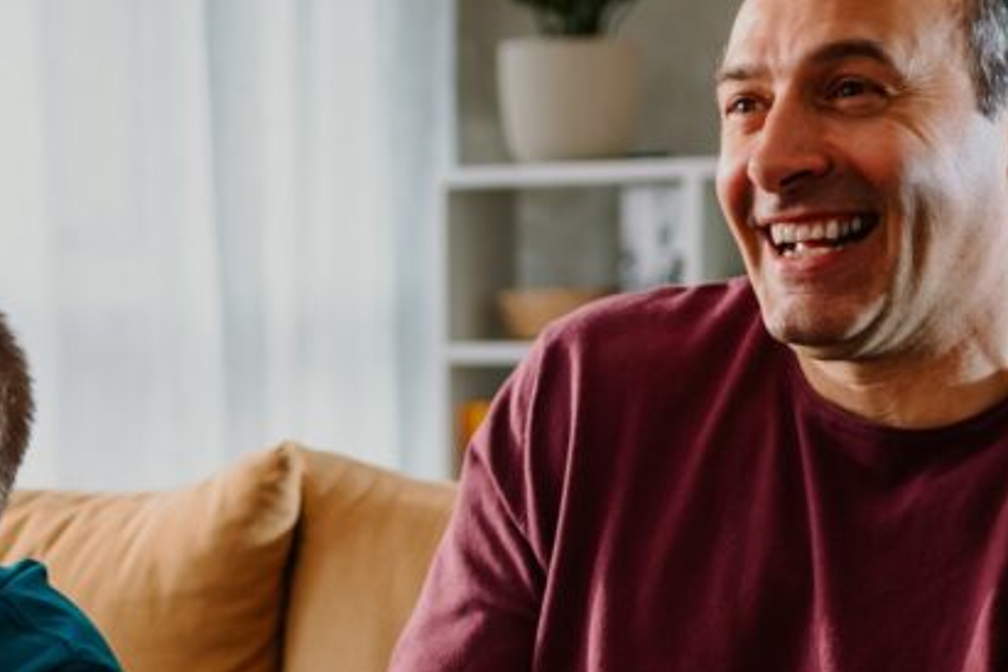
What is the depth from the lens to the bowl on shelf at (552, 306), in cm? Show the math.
Opposite edges: (496, 301), (602, 297)
Actual size across the line of sight ≈ 19.0 cm
Apparent size = √((602 − 496)² + (301 − 297)²) = 106 px
Focal length ≈ 2400 px
Depth = focal length × actual size / apparent size = 2400 × 19.0 / 106 = 430.2 cm
